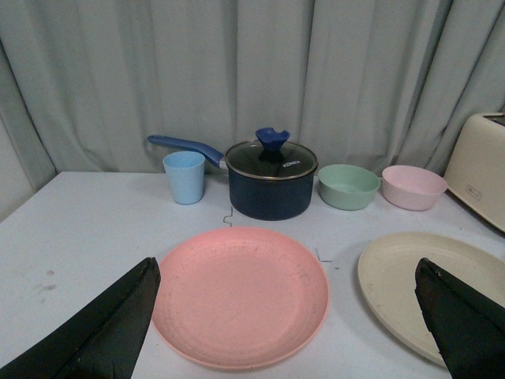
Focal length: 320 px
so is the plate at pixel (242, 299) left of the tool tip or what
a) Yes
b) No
a)
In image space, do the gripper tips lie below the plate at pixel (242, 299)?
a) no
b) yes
a)
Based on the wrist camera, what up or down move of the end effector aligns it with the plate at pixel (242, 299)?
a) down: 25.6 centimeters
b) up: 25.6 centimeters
a)
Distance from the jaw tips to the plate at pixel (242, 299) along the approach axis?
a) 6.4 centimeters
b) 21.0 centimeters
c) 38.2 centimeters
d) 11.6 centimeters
b)
